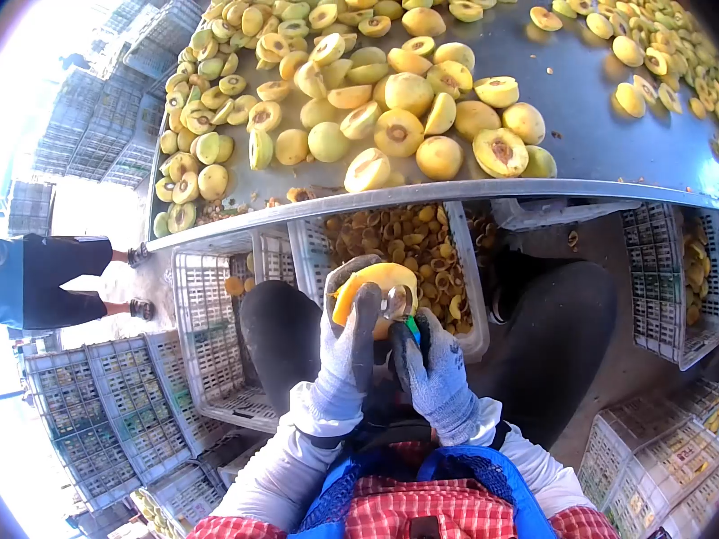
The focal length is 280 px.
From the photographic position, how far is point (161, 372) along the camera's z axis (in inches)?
29.39

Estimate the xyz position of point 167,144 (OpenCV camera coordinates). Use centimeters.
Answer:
(-45.2, -29.8, 48.4)

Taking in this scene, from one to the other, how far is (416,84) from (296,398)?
415 mm

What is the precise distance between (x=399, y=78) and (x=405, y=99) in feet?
0.105

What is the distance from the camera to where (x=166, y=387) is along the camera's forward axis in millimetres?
739

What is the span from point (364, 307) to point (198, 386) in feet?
2.529

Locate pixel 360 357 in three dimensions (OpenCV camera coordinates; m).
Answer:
(0.001, 0.076, 0.231)

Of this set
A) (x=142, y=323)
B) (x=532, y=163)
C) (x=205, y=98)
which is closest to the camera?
(x=532, y=163)

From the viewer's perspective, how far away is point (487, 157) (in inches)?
12.09

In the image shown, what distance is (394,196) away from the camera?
0.326m

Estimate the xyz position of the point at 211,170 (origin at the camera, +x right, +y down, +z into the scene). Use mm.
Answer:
(-280, -191, 446)

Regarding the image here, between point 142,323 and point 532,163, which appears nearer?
point 532,163

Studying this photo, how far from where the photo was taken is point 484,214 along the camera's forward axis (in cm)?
70.6

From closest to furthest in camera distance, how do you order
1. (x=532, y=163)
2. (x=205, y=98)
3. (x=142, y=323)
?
(x=532, y=163)
(x=205, y=98)
(x=142, y=323)

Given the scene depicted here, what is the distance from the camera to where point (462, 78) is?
318 mm

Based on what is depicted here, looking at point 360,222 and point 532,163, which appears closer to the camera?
point 532,163

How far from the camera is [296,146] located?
40.0 cm

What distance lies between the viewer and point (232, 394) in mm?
812

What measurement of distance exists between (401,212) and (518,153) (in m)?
0.349

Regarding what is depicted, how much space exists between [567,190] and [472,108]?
0.565 feet

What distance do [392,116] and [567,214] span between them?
1.218 feet

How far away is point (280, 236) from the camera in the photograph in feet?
2.342
